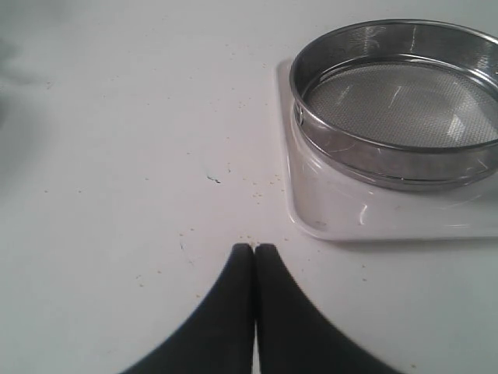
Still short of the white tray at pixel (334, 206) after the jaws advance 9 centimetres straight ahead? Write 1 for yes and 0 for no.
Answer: 1
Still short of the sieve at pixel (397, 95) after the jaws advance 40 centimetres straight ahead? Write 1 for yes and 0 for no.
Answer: 0
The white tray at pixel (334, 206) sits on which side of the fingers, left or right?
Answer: Right, that's it.
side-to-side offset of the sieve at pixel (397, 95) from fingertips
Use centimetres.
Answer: Should be 15.0 centimetres right.
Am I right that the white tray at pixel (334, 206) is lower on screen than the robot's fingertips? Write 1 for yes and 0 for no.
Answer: 0.
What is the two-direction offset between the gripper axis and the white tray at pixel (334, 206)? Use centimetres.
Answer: You'd move 6.6 centimetres right and 6.0 centimetres down.
